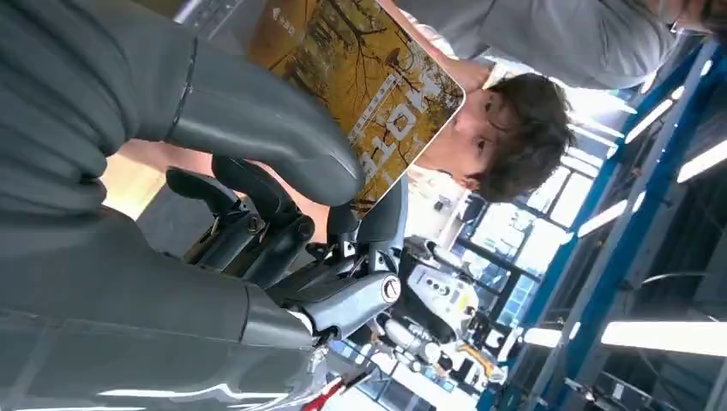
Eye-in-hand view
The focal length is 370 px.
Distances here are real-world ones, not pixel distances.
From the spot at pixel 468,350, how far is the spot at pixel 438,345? 0.18 metres
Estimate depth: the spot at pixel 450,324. 1.89 metres
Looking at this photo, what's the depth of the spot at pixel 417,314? 1.97 metres
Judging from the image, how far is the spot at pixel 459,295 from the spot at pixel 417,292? 0.23 metres
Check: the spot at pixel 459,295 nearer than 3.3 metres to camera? yes
